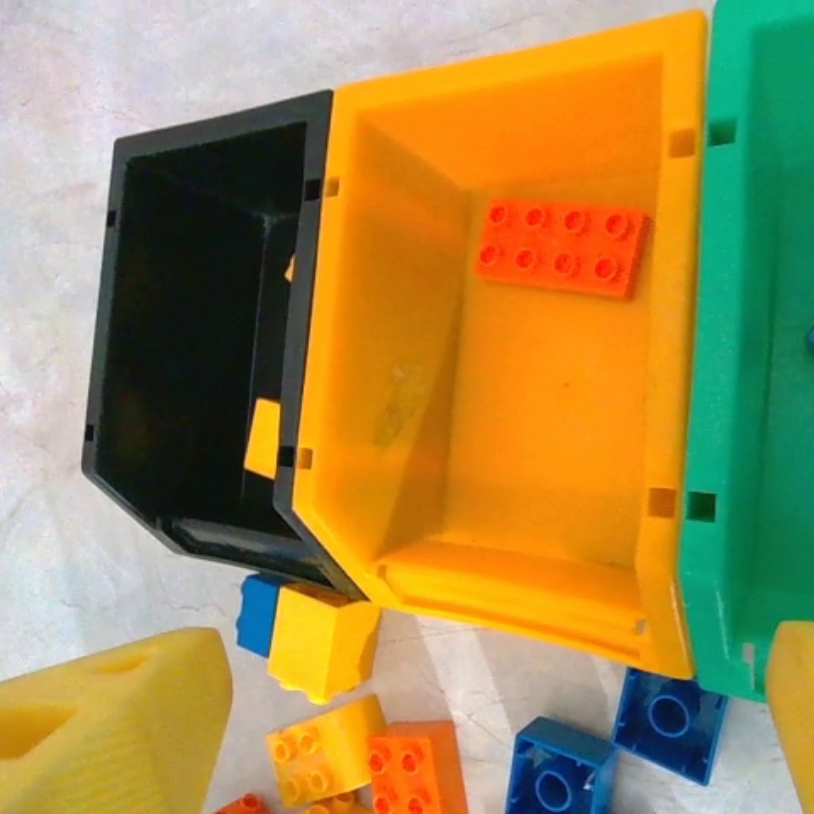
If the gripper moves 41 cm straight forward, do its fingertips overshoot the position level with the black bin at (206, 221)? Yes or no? yes
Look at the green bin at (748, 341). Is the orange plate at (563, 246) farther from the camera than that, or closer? farther
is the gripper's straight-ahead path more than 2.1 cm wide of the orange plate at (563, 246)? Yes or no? yes
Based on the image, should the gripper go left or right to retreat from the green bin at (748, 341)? left
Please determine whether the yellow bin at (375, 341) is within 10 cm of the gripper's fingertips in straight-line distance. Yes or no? no
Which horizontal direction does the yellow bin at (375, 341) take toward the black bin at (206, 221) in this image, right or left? left
